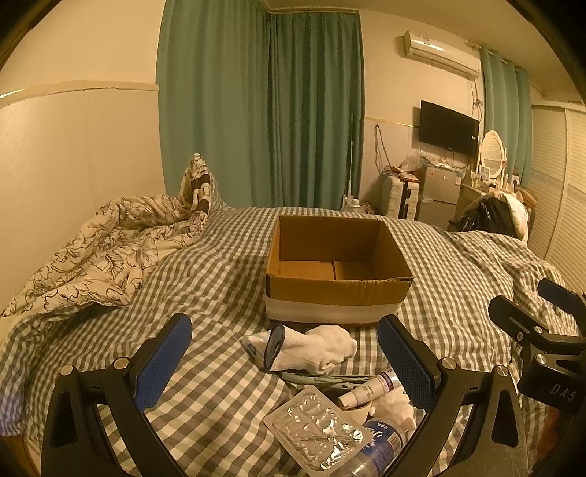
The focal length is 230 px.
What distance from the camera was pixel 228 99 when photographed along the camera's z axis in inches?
43.83

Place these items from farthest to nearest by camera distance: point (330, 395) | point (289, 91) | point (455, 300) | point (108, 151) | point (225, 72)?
point (289, 91) → point (225, 72) → point (108, 151) → point (455, 300) → point (330, 395)

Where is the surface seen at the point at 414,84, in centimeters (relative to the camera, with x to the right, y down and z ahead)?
(128.6, -165.3, 149.4)

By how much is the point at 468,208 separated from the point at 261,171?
179.0cm

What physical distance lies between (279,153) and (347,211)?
1010 millimetres

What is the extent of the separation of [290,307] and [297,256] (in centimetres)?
18.6

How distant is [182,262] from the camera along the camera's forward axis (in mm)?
430

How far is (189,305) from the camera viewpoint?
334mm

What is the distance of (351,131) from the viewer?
6.516ft

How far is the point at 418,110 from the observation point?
5.299ft

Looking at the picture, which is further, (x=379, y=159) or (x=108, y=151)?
(x=379, y=159)

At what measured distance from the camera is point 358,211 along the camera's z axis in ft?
5.505

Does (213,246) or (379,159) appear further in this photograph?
(379,159)

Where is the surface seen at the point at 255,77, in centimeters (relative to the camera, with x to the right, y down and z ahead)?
(-23.7, -143.3, 145.6)

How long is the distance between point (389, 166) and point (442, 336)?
2105 millimetres

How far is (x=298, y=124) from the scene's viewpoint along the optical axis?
6.594 ft

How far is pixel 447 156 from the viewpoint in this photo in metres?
1.713

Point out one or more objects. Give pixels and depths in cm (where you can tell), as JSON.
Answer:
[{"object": "socks", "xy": [314, 348], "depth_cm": 26.1}, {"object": "box", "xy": [336, 271], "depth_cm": 46.3}, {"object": "pill pack", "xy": [314, 429], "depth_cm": 16.2}, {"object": "bed", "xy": [226, 279], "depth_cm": 42.9}, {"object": "bottle", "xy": [381, 440]}, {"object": "tube", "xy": [370, 386], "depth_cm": 20.6}]
